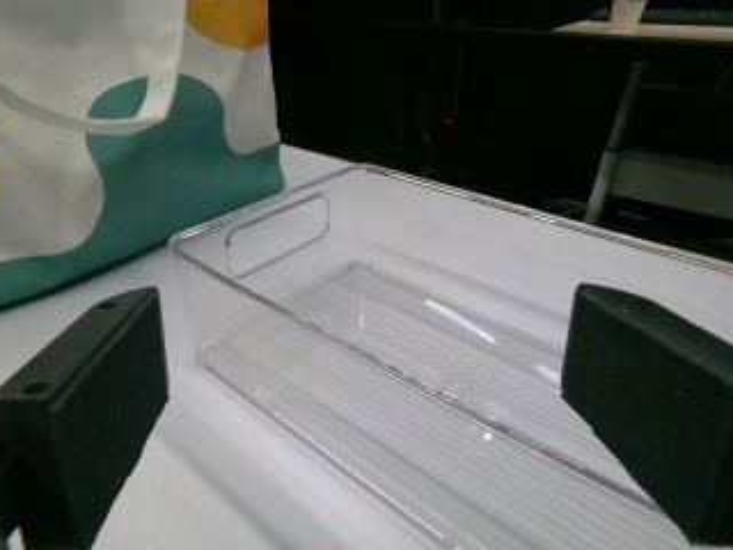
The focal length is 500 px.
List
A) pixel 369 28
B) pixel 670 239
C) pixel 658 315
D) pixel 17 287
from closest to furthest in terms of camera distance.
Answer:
1. pixel 658 315
2. pixel 17 287
3. pixel 369 28
4. pixel 670 239

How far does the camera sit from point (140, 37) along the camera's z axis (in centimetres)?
35.2

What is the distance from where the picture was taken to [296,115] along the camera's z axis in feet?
6.031

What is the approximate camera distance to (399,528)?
20.4cm

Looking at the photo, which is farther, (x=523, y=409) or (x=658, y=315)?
(x=523, y=409)

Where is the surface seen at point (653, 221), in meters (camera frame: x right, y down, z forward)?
(1.061, -0.200, 1.950)

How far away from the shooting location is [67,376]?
0.062 metres

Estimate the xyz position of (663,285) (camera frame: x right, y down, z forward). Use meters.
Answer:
(0.211, 0.007, 0.375)

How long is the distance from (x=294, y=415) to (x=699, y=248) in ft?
6.589

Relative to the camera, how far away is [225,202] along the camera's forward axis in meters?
0.428

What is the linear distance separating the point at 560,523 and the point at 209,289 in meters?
0.185

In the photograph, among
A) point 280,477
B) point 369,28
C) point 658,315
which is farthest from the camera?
point 369,28

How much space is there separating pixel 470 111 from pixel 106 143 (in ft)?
6.459

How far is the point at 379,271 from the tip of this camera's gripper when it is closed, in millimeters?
261

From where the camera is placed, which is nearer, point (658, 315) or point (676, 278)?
point (658, 315)

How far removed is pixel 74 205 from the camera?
31.1 centimetres

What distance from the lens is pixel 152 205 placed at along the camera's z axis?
0.362 m

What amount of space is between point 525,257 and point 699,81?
5.207ft

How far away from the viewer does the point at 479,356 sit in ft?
0.981

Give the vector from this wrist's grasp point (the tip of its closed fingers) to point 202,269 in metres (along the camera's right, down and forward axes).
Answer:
(-0.071, -0.009, 0.104)

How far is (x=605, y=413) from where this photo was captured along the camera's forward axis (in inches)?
3.54

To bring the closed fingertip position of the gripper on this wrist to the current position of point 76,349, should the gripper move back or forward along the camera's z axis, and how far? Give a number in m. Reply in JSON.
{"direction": "back", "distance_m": 0.044}

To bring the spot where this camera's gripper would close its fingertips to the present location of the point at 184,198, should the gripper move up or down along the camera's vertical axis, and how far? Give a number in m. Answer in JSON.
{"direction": "up", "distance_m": 0.068}

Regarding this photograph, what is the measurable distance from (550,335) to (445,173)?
77.74 inches

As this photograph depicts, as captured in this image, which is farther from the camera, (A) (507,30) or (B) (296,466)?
(A) (507,30)

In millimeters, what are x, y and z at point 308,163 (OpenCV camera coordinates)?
(-69, -129, 573)

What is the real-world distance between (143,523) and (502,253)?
0.313 meters
